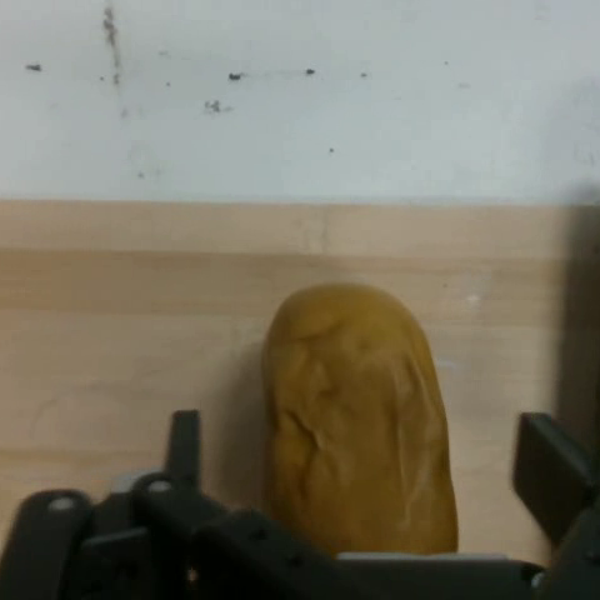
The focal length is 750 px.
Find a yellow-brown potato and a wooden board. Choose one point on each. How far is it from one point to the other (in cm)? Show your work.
Yellow-brown potato: at (358, 481), depth ≈ 19.4 cm
Wooden board: at (24, 340), depth ≈ 26.8 cm
Gap across the image ≈ 11.1 cm
Depth gap = 26.8 − 19.4 = 7.4 cm
Straight-line distance = √(gap across the image² + depth gap²) = √(11.1² + 7.4²) = 13.3 cm
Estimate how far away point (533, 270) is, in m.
0.26
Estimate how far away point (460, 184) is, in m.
0.29
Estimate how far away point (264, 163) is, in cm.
29.6
